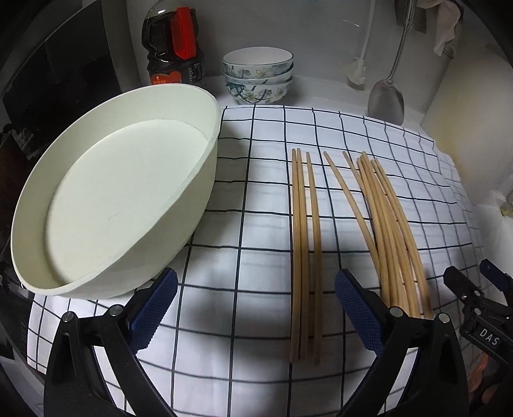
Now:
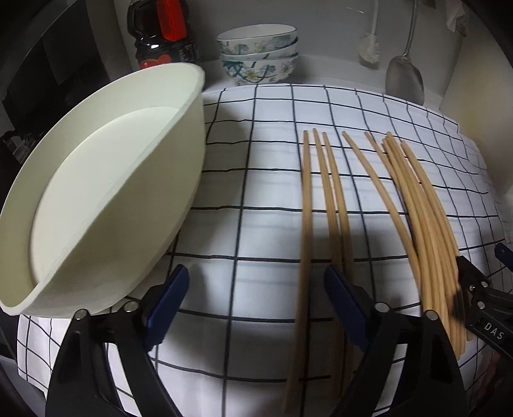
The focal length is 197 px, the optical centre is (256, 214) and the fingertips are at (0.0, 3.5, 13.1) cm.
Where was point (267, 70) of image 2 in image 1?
[265, 93]
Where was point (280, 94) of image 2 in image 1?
[274, 115]
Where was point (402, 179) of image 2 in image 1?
[369, 191]
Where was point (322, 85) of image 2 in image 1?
[310, 108]
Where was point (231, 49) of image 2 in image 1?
[235, 73]
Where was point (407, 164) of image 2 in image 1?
[375, 178]
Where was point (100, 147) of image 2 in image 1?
[117, 151]
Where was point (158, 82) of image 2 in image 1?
[173, 99]
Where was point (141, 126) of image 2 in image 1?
[157, 137]
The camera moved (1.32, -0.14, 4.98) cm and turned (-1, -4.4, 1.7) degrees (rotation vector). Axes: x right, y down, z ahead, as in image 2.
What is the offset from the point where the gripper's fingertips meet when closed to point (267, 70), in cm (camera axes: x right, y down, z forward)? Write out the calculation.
Same point in image 1: (265, 93)
Lens distortion: too large to triangulate
Estimated depth ≈ 21.0 cm
Right of the camera ≈ 1.5 cm
Down from the camera ≈ -19.1 cm
From the fingertips = (right, down, depth) - fingertips = (1.5, -19.1, 21.0) - (0.0, 3.5, 13.1) = (1.5, -22.6, 7.9) cm
If I closed now, would that point be between the fingertips? no
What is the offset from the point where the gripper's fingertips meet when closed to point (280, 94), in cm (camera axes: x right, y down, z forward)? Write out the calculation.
Same point in image 1: (274, 115)
Lens distortion: too large to triangulate
Estimated depth ≈ 21.6 cm
Right of the camera ≈ 3.0 cm
Down from the camera ≈ -15.3 cm
From the fingertips = (right, down, depth) - fingertips = (3.0, -15.3, 21.6) - (0.0, 3.5, 13.1) = (3.0, -18.8, 8.5) cm
If I closed now, would that point be between the fingertips? no
